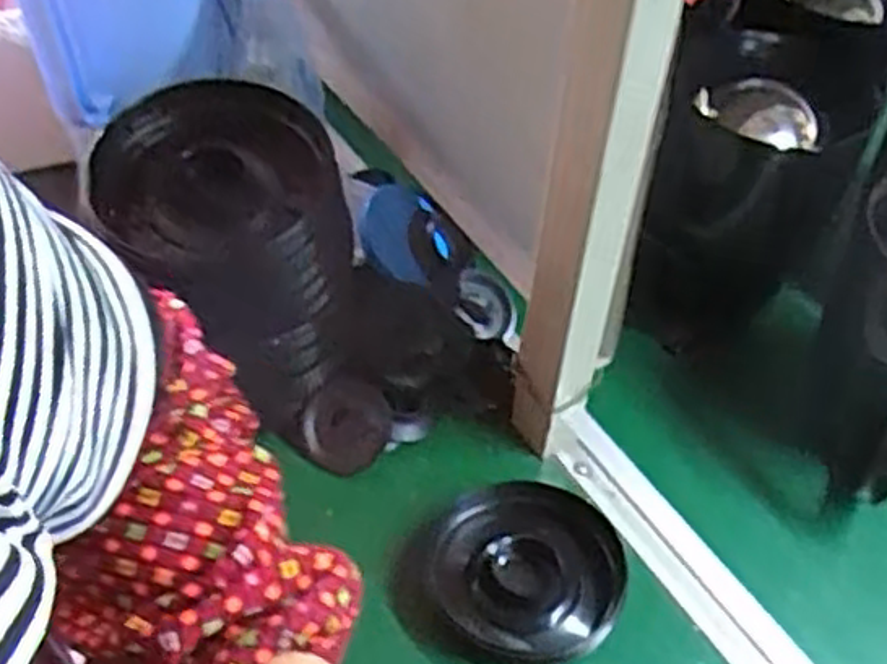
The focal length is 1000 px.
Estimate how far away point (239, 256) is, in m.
0.575
